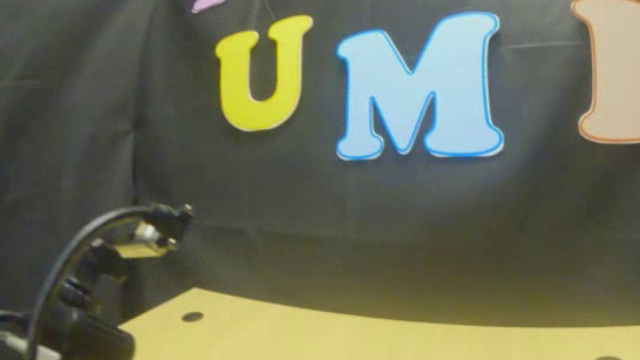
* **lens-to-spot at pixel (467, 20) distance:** 25 in.
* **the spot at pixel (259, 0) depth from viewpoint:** 39 in.
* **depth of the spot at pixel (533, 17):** 22 in.
